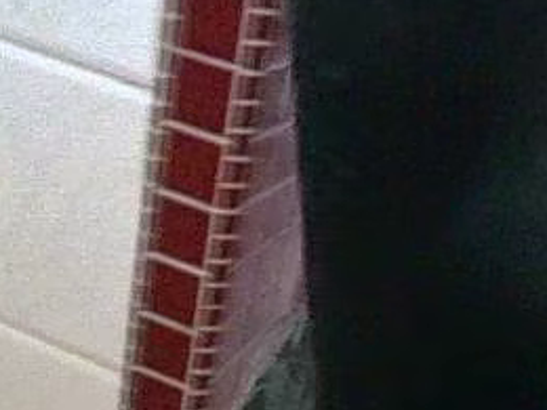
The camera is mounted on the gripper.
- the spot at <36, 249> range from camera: 69 centimetres.
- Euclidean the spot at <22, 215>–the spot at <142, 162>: 13 centimetres.
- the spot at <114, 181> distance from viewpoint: 63 centimetres.
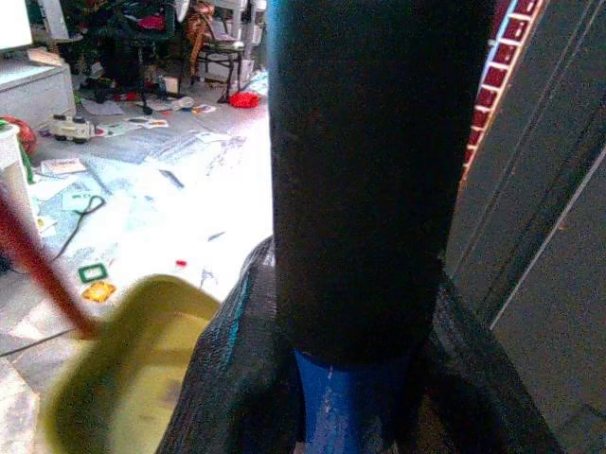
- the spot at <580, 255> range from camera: 41 centimetres.
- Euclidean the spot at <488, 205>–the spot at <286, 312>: 42 centimetres.
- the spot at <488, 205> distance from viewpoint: 42 centimetres.
